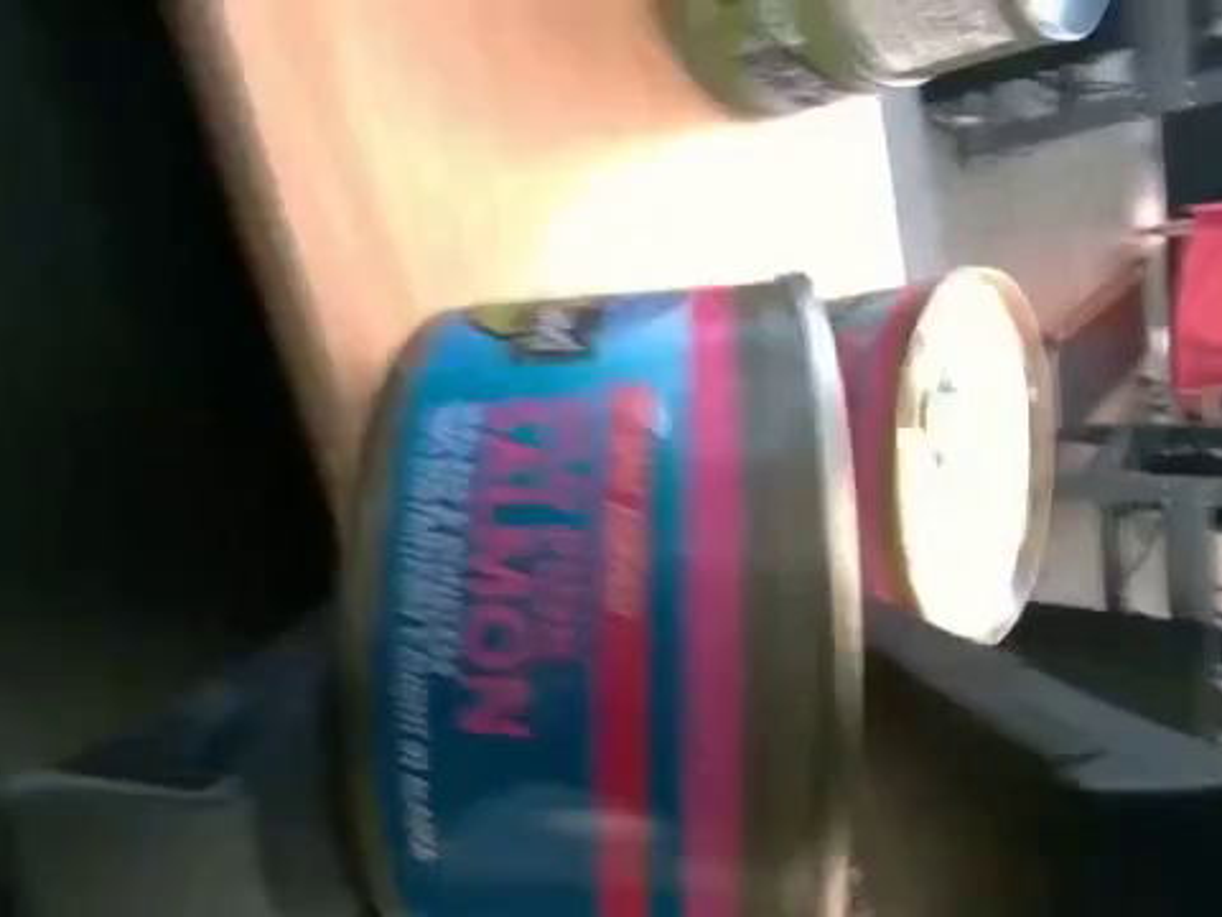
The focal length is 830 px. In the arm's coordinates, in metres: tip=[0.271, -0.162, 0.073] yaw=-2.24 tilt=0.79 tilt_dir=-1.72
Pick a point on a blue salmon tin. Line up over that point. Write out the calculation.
Blue salmon tin: at (612, 599)
Spot straight below the gripper: (308, 552)
Offset right in the picture ≈ -0.024 m (measured in the arm's xy plane; from this camera angle, the point appears right of the landing spot)
Offset up in the picture ≈ 0.006 m (measured in the arm's xy plane; from this camera angle, the point appears below the landing spot)
Picture right, in the arm's axes = (cos(yaw), sin(yaw)) = (cos(-2.24), sin(-2.24)) = (-0.620, -0.784)
Picture up, in the arm's axes = (-sin(yaw), cos(yaw)) = (0.784, -0.620)
Move = offset right · picture right + offset up · picture up = -0.024 · (-0.620, -0.784) + 0.006 · (0.784, -0.620) = (0.020, 0.015) m
Goal = tip + move = (0.271, -0.162) + (0.020, 0.015) = (0.291, -0.147) m
Length of the move = √(0.020² + 0.015²) = 0.025 m
Already lined up (within 0.02 m)? 0.025 ≥ 0.02, so no
